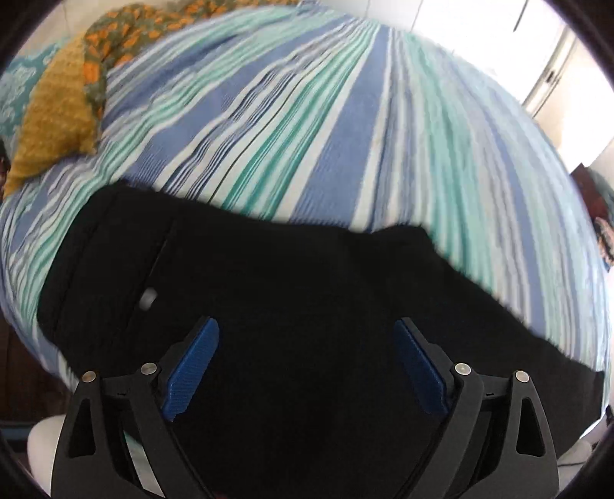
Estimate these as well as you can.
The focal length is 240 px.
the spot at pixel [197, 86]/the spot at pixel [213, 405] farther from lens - The spot at pixel [197, 86].
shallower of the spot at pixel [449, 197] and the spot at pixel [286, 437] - The spot at pixel [286, 437].
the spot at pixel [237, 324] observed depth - 15 cm.
